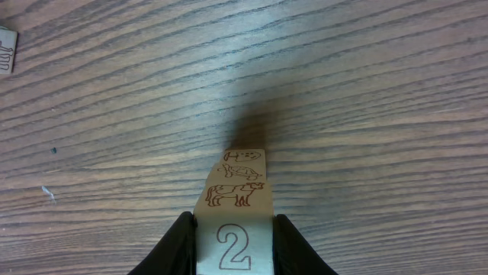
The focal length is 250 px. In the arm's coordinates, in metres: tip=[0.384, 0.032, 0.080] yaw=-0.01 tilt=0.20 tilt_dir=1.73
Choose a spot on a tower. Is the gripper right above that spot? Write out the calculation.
Tower: at (244, 162)
Going straight down, the gripper lands at: (241, 227)
Offset right in the picture ≈ -0.001 m
Offset up in the picture ≈ 0.007 m
Picture right, in the arm's axes = (cos(yaw), sin(yaw)) = (cos(-0.01), sin(-0.01)) = (1.000, -0.010)
Picture up, in the arm's axes = (-sin(yaw), cos(yaw)) = (0.010, 1.000)
Move = offset right × picture right + offset up × picture up = -0.001 × (1.000, -0.010) + 0.007 × (0.010, 1.000) = (-0.001, 0.007) m
Goal = tip + move = (0.384, 0.032) + (-0.001, 0.007) = (0.383, 0.039) m
Distance to move = √((-0.001)² + 0.007²) = 0.007 m
Lined up (within 0.02 m)? 0.007 < 0.02, so yes
